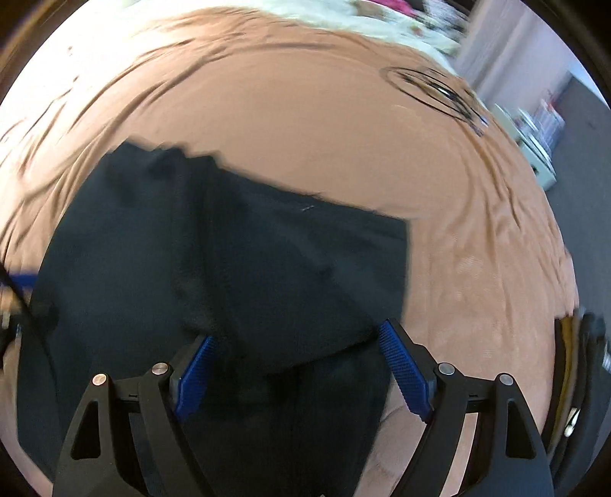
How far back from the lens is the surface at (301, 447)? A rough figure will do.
10 cm.
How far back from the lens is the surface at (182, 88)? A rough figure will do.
37 cm.
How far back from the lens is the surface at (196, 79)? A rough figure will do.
40 cm.
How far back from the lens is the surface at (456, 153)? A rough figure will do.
33 cm.
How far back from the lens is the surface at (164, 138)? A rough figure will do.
26 cm.
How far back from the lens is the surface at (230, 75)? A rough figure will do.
41 cm.
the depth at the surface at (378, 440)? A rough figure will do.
12 cm.
